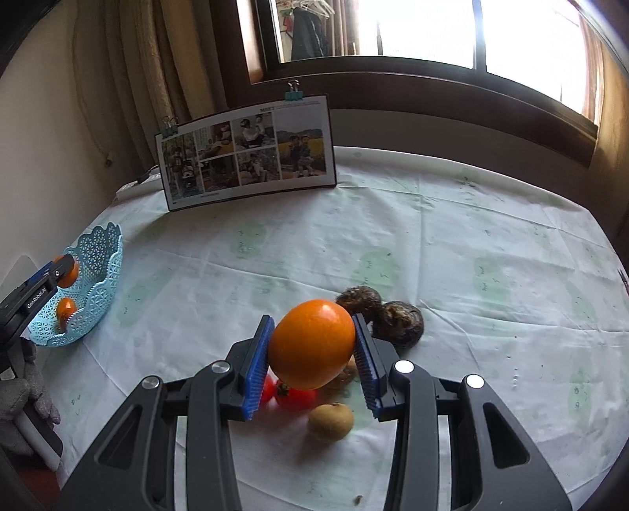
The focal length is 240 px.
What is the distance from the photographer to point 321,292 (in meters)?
0.213

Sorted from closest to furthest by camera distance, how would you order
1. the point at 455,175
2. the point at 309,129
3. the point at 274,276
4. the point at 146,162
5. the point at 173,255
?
the point at 274,276 → the point at 173,255 → the point at 309,129 → the point at 455,175 → the point at 146,162

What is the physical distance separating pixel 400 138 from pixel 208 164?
515 millimetres

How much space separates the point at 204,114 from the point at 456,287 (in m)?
0.837

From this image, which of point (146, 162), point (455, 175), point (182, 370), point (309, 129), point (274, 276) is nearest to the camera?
point (182, 370)

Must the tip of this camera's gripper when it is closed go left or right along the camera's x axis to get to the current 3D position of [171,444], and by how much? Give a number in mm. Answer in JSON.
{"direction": "left", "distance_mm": 47}

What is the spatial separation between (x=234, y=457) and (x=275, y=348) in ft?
0.349

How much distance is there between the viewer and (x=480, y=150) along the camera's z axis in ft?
1.651

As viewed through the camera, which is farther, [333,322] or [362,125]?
[362,125]

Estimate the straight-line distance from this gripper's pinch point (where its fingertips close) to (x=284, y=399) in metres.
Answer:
0.051

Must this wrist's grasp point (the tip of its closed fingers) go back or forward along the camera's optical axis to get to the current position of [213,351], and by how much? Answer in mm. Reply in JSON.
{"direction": "forward", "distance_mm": 49}

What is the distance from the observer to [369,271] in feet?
0.738

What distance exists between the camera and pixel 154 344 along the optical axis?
184 millimetres

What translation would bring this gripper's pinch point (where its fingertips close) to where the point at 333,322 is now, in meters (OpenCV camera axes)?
(0.008, -0.011, -0.033)

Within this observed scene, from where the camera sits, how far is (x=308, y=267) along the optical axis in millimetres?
237

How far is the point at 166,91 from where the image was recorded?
0.524 metres

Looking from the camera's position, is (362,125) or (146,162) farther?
(146,162)

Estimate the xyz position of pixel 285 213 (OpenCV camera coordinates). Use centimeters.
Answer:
(-3.6, -6.0, 31.1)

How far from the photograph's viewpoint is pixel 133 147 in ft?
2.241

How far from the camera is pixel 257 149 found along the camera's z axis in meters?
0.327

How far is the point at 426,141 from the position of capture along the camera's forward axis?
0.559m

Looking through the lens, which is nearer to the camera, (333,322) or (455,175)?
(333,322)

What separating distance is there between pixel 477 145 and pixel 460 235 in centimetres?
47.8

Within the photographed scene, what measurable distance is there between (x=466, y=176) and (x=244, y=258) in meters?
0.369

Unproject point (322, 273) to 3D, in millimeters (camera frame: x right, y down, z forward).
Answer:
(9, 13, 229)

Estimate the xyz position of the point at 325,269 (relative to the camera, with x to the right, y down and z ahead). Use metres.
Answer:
(0.012, 0.010, 0.233)

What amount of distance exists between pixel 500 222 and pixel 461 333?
0.648ft
